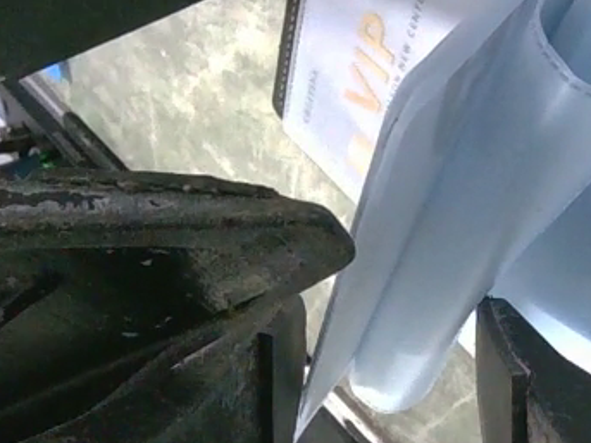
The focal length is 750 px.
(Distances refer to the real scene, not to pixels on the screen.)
Can you measure point [391, 421] to point [257, 166]?
9.7 centimeters
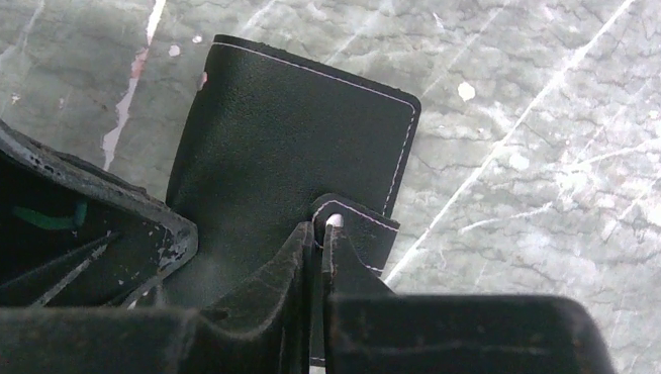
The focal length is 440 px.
Can you measure point [484, 160] to point [365, 20]?
7.6 centimeters
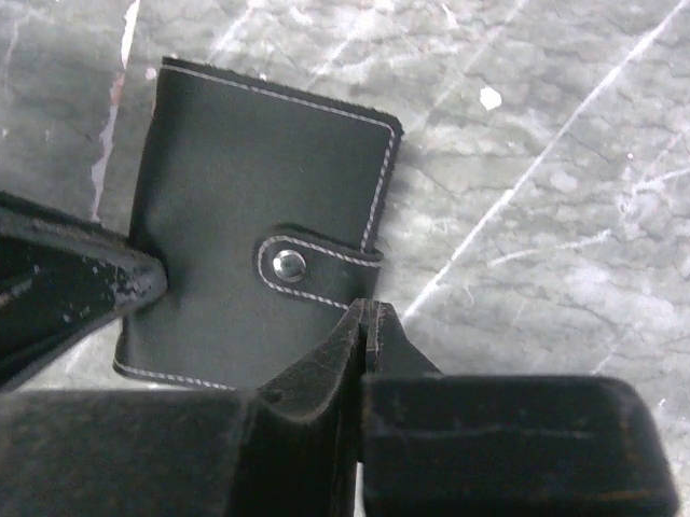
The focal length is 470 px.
Can you measure point [271, 326] to point [404, 153]?
7.5 centimeters
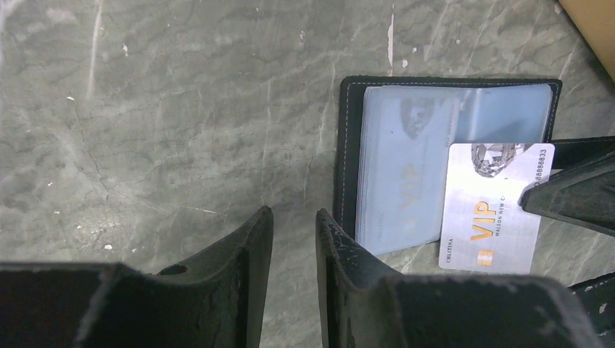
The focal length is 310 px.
Can you measure point [473, 130] to point [91, 212]?
20.4 centimeters
